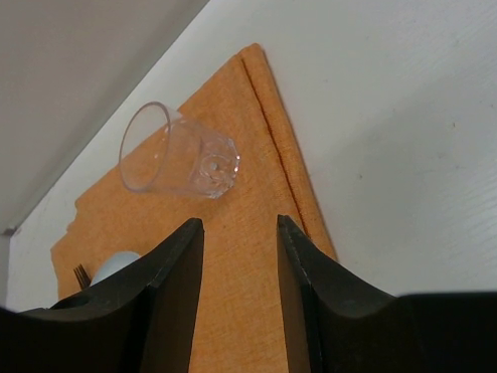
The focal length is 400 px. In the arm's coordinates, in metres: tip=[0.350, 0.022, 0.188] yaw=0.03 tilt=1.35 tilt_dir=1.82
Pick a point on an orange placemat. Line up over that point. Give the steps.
Orange placemat: pixel (238, 361)
Spot straight below the gripper: (421, 268)
Error right in the image ≈ -0.160 m
Error up in the image ≈ -0.059 m
Image right, in the arm's axes = (cos(yaw), sin(yaw)) = (cos(0.03), sin(0.03)) = (1.000, 0.030)
Image up, in the arm's axes = (-sin(yaw), cos(yaw)) = (-0.030, 1.000)
Move = error right · image right + error up · image up = -0.160 · (1.000, 0.030) + (-0.059) · (-0.030, 1.000) = (-0.158, -0.064) m
Target = tip + move = (0.350, 0.022) + (-0.158, -0.064) = (0.192, -0.042) m
Distance to move = √((-0.158)² + (-0.064)²) = 0.170 m
Lined up before moving (within 0.02 m)? 0.170 ≥ 0.02, so no
